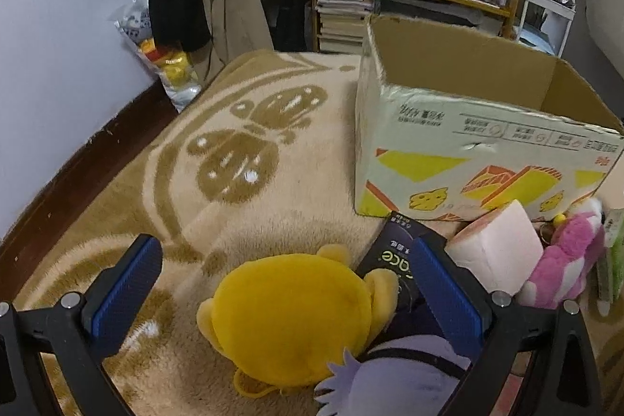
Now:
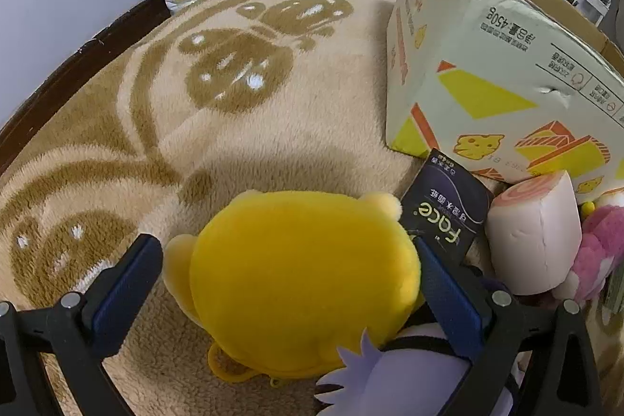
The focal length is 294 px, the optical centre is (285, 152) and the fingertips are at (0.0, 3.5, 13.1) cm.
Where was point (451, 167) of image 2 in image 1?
[406, 222]
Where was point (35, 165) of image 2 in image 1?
[79, 250]
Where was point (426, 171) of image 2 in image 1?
[387, 228]
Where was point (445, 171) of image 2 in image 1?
[402, 225]
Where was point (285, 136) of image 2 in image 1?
[277, 216]
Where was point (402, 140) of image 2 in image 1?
[367, 207]
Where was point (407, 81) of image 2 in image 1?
[362, 162]
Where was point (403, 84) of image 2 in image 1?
[361, 163]
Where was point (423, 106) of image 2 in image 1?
[373, 181]
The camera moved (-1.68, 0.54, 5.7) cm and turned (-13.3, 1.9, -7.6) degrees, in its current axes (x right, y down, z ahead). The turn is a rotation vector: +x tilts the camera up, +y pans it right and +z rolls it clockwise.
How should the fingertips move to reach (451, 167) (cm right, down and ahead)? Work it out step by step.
Same point in image 1: (406, 222)
Lens distortion: too large to triangulate
Depth ≈ 14.0 cm
Right of the camera ≈ 8.9 cm
Down from the camera ≈ 0.8 cm
Offset = (right, down, depth) − fingertips = (8.9, 0.8, 14.0) − (0.0, 3.5, 13.1) = (8.9, -2.7, 0.9) cm
Between the fingers? no
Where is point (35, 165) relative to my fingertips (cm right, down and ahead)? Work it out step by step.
Same point in image 1: (79, 250)
Lens distortion: too large to triangulate
Depth ≈ 16.5 cm
Right of the camera ≈ -19.3 cm
Down from the camera ≈ 1.0 cm
Offset = (right, down, depth) − fingertips = (-19.3, 1.0, 16.5) − (0.0, 3.5, 13.1) = (-19.3, -2.5, 3.4) cm
Between the fingers? no
